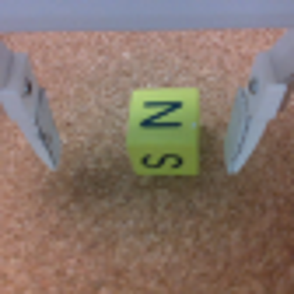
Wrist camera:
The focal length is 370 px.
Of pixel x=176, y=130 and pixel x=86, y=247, pixel x=86, y=247 is lower.
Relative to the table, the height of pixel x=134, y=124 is 0.034 meters.
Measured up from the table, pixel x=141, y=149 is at 0.027 meters.
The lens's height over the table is 0.178 meters.
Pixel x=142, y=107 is 0.034 meters above the table.
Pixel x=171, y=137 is 0.033 meters above the table.
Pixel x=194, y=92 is 0.034 meters above the table.
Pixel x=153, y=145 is 0.031 meters above the table.
